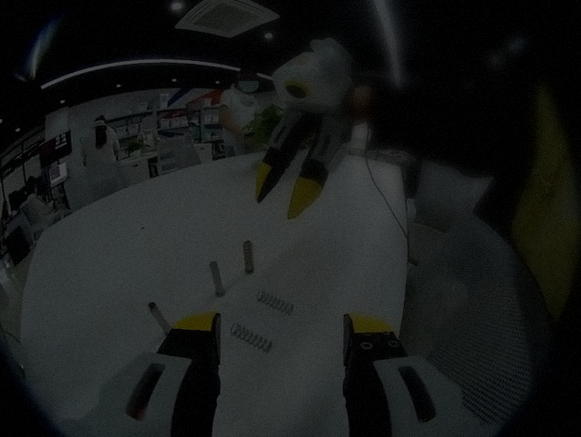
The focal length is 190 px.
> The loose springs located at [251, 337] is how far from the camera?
That's 20.3 centimeters.
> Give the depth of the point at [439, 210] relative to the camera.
Around 98.2 centimeters.
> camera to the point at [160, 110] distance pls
352.2 centimeters from the camera.
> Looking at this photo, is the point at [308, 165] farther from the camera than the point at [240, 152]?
No.
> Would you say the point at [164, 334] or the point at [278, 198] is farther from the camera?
The farther one is the point at [278, 198].
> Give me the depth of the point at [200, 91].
About 415.0 centimeters from the camera.
